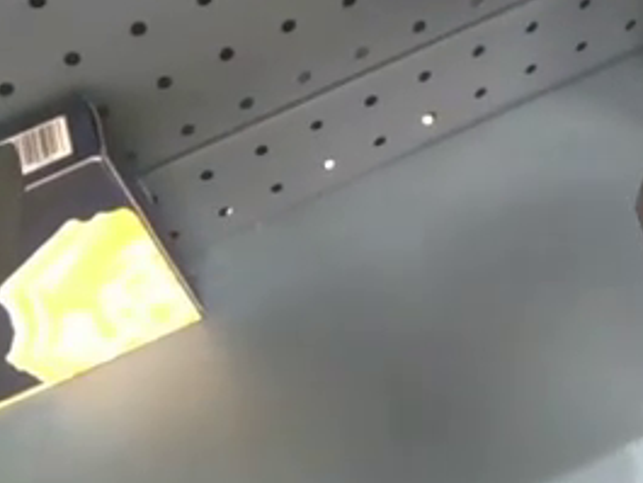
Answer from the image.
So how far away from us is the spot at pixel (214, 195) in this picture (mm)? Digits only. 342
Determine the distance from the spot at pixel (124, 355) to the spot at pixel (408, 15). Use mm. Digits only. 180
I'd like the distance from the camera to the spot at pixel (124, 355). Use mm. Digits only. 332
What distance is the spot at pixel (452, 1) from the camera at (mm)? Digits only. 320
